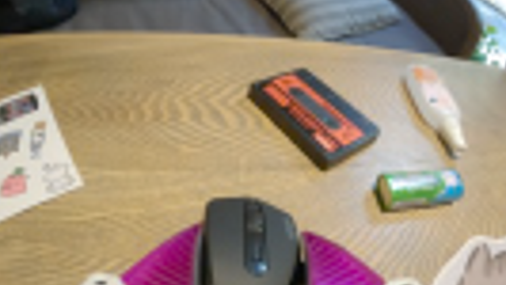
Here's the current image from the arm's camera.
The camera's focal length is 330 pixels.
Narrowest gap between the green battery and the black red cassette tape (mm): 36
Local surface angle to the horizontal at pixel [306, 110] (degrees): 2
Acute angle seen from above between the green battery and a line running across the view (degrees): 1
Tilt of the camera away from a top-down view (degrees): 45
